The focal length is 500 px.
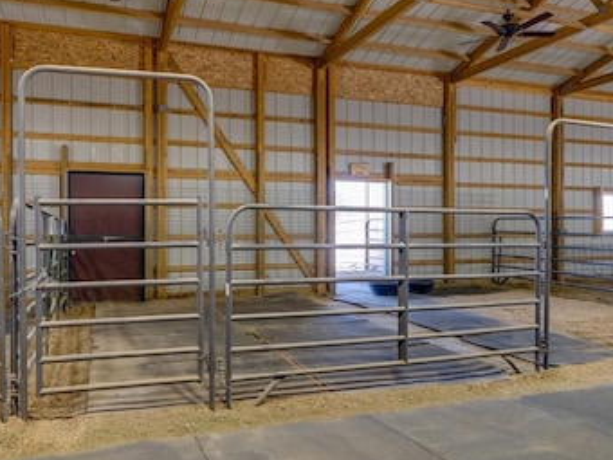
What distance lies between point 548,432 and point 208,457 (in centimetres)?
175

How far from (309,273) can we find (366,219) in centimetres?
246

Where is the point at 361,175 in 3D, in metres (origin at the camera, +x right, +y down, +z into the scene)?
(0.94, -0.99, 9.27)

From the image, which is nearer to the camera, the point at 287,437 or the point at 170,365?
the point at 287,437

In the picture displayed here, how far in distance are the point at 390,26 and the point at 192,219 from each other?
4.63m

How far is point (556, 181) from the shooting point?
11.1 meters

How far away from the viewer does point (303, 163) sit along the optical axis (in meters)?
8.87

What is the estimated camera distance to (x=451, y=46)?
9.35 metres

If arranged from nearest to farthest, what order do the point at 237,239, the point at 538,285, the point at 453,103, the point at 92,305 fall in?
the point at 538,285, the point at 92,305, the point at 237,239, the point at 453,103

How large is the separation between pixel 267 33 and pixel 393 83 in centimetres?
277

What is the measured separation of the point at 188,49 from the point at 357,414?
6.89 meters

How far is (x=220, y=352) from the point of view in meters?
4.11

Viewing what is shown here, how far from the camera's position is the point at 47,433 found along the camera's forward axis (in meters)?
2.36

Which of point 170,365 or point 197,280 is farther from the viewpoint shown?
point 170,365

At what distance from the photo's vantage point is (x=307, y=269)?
8.64m

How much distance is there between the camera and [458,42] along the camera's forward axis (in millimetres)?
9280

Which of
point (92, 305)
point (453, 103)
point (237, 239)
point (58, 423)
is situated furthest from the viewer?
point (453, 103)

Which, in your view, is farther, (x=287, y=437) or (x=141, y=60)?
(x=141, y=60)

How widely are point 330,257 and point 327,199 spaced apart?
3.33 ft

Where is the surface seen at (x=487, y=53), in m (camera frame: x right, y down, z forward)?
(3.21, -3.22, 9.55)

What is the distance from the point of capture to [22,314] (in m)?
2.46

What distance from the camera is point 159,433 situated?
97.2 inches

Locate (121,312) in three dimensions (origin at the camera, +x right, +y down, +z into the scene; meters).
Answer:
(-2.51, 1.12, 6.38)
